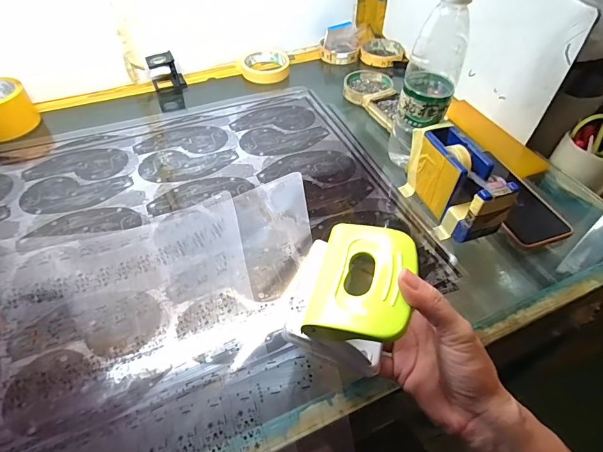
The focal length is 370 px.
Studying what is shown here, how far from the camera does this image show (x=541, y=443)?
0.26 m

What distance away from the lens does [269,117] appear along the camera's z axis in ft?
1.99

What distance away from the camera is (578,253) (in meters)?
0.53

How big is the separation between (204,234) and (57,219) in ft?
0.66

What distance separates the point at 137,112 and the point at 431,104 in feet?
1.83

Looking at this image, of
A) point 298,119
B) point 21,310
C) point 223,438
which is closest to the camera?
point 223,438

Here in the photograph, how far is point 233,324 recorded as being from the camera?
298mm

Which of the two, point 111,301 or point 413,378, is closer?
point 413,378

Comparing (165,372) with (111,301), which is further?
(111,301)

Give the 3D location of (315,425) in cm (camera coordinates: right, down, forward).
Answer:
(1.2, 16.7, 31.3)

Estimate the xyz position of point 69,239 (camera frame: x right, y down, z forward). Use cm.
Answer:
(-27.0, 1.5, 43.5)

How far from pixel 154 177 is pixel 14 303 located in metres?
0.21

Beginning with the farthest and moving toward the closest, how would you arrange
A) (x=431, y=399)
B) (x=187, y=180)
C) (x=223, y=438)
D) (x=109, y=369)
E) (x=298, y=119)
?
(x=298, y=119) → (x=187, y=180) → (x=109, y=369) → (x=431, y=399) → (x=223, y=438)

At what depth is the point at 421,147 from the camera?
45.6cm

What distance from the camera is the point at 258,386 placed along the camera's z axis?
26.1 centimetres

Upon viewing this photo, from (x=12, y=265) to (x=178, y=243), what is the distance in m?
0.18

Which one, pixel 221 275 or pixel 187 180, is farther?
pixel 187 180

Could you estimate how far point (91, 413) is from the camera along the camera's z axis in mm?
297

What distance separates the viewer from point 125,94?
26.57 inches

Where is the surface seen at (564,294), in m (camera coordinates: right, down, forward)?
(0.284, 0.074, 0.403)

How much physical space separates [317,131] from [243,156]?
0.12 meters

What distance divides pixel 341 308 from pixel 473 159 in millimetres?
267

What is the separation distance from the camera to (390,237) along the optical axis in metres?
0.29
